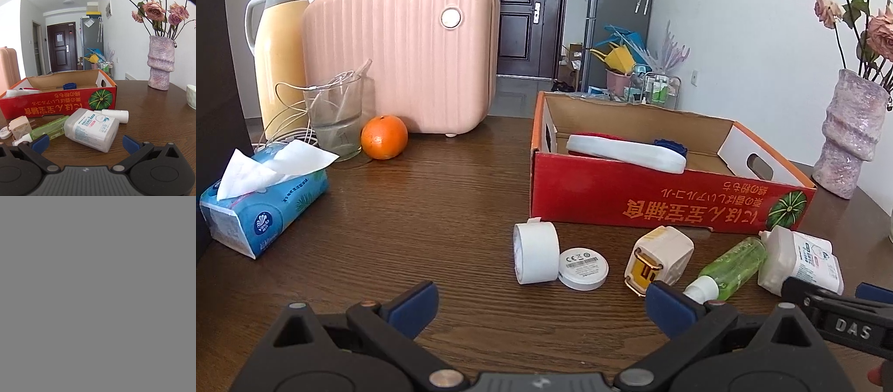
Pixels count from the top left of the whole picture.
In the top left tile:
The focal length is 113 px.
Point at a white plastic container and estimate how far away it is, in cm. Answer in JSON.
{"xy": [93, 129], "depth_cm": 17.3}
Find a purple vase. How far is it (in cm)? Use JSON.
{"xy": [160, 63], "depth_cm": 36.3}
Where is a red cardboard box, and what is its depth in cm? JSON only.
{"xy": [55, 105], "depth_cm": 26.7}
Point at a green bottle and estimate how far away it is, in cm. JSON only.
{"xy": [49, 129], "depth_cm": 20.2}
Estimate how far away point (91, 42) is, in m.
2.541
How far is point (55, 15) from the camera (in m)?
3.223
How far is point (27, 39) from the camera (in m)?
2.279
